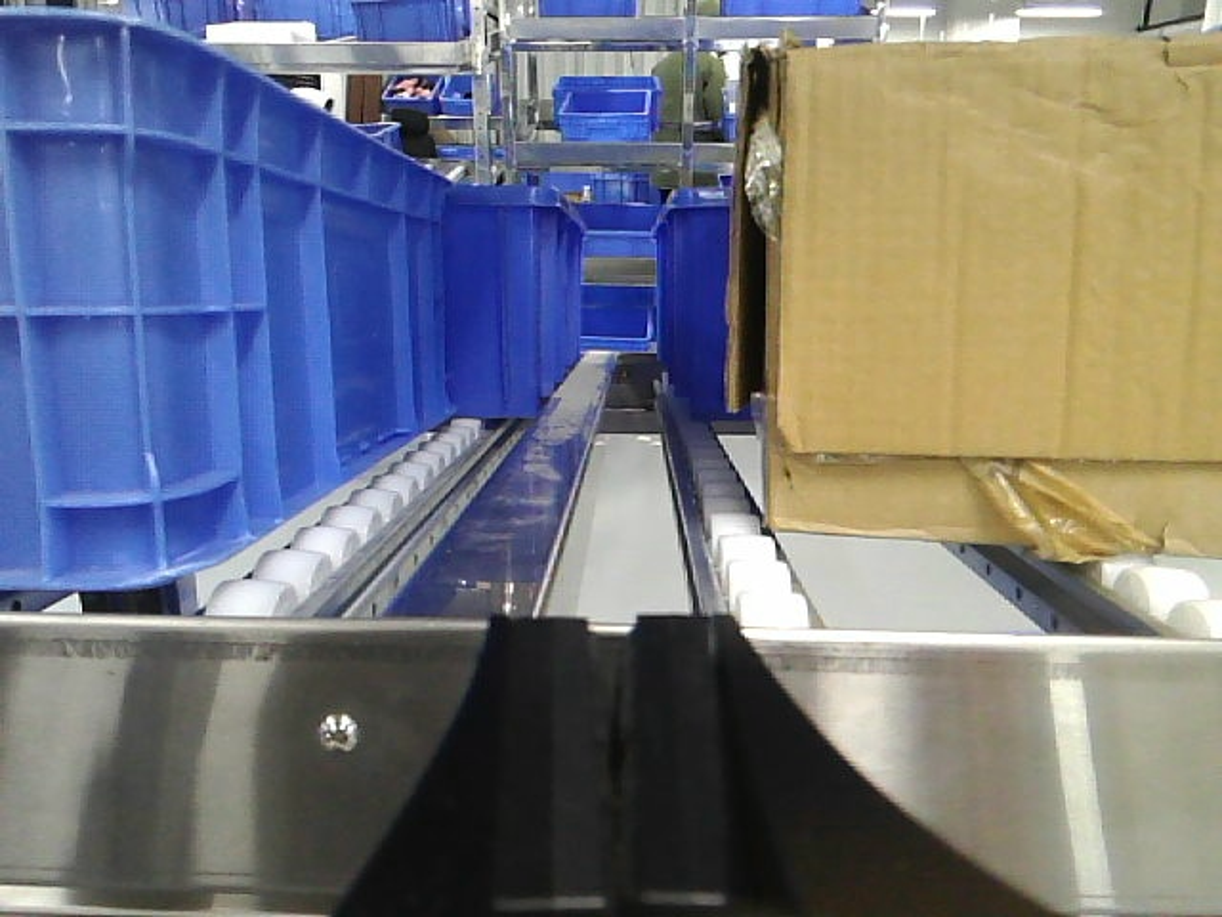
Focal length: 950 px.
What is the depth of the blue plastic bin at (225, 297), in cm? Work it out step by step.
Actual size ≈ 15.7 cm
Edges: (225, 58), (225, 558)
Size in pixels = 558 − 58 = 500 px
Distance from the camera = focal length × actual size ÷ size in pixels = 950 × 15.7 ÷ 500 = 29.8 cm
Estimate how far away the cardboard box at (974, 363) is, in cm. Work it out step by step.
Actual size ≈ 19.1 cm
Edges: (974, 44), (974, 541)
Size in pixels = 541 − 44 = 497 px
Distance from the camera = focal length × actual size ÷ size in pixels = 950 × 19.1 ÷ 497 = 36.5 cm
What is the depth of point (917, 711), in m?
0.23
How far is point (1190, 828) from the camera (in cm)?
23.1
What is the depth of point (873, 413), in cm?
37.2
